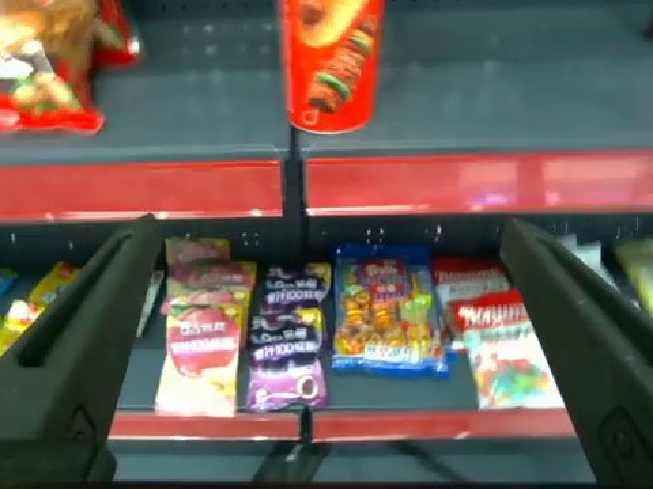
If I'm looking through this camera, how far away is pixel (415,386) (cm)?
Approximately 60.8 cm.
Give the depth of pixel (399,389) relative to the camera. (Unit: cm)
Approximately 60.4 cm.
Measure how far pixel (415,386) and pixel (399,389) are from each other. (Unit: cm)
Approximately 2.3 cm.
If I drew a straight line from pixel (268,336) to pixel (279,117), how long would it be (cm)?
Approximately 38.5 cm.
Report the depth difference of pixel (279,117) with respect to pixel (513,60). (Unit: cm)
Approximately -7.6 cm.
